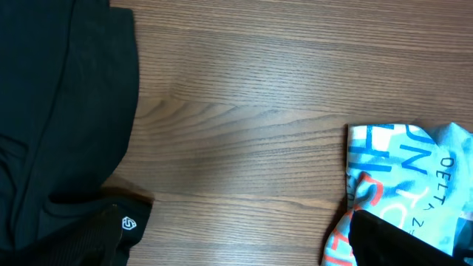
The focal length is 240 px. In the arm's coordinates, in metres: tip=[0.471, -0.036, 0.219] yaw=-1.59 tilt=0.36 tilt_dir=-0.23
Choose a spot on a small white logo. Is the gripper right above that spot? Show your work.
Small white logo: pixel (128, 224)
Spot straight below the gripper: (223, 142)
Offset right in the image ≈ -0.121 m
Offset up in the image ≈ -0.106 m
Image right, in the arm's axes = (cos(yaw), sin(yaw)) = (cos(-1.59), sin(-1.59)) = (-0.019, -1.000)
Image up, in the arm's axes = (-sin(yaw), cos(yaw)) = (1.000, -0.019)
Move = offset right × image right + offset up × image up = -0.121 × (-0.019, -1.000) + (-0.106) × (1.000, -0.019) = (-0.104, 0.123) m
New position = tip + move = (0.471, -0.036) + (-0.104, 0.123) = (0.367, 0.087) m
Distance to move = √((-0.104)² + 0.123²) = 0.161 m
Lined up (within 0.02 m)? 0.161 ≥ 0.02, so no
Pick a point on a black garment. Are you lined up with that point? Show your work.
Black garment: pixel (69, 55)
Spot straight below the gripper: (223, 142)
Offset right in the image ≈ -0.182 m
Offset up in the image ≈ 0.105 m
Image right, in the arm's axes = (cos(yaw), sin(yaw)) = (cos(-1.59), sin(-1.59)) = (-0.019, -1.000)
Image up, in the arm's axes = (-sin(yaw), cos(yaw)) = (1.000, -0.019)
Move = offset right × image right + offset up × image up = -0.182 × (-0.019, -1.000) + 0.105 × (1.000, -0.019) = (0.108, 0.180) m
New position = tip + move = (0.471, -0.036) + (0.108, 0.180) = (0.579, 0.144) m
Distance to move = √(0.108² + 0.180²) = 0.210 m
Lined up (within 0.02 m)? 0.210 ≥ 0.02, so no
